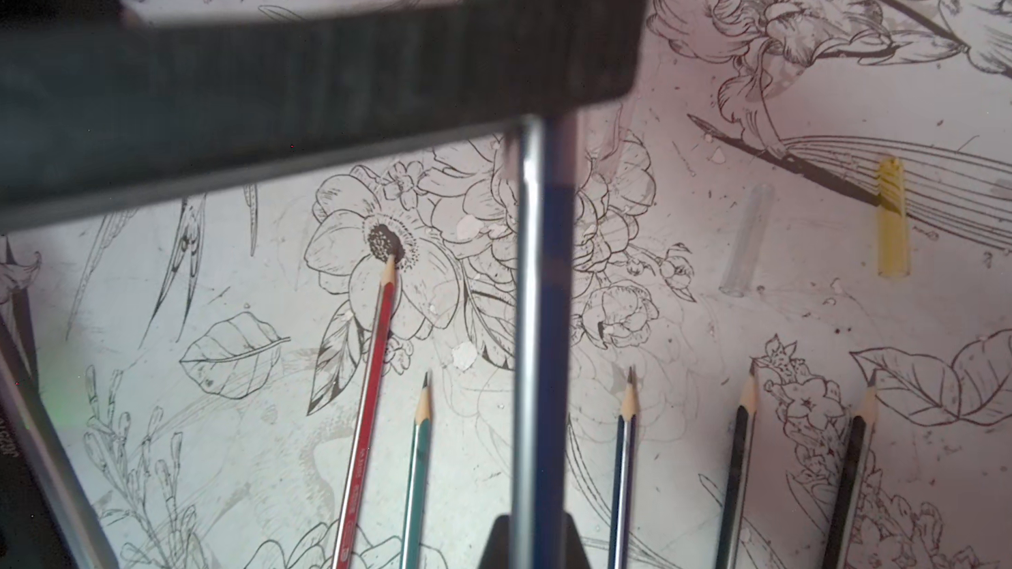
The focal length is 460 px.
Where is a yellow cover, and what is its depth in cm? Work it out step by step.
Position in the image: (892, 220)
Edges: (892, 156), (893, 277)
Apparent size = √((893 − 892)² + (277 − 156)²) = 121 px
True size ≈ 5.0 cm
Distance from the camera = focal length × true size / apparent size = 460 × 5.0 / 121 = 19.0 cm
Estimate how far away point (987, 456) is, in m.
0.170
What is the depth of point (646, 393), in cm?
19.4
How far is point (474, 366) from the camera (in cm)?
20.8
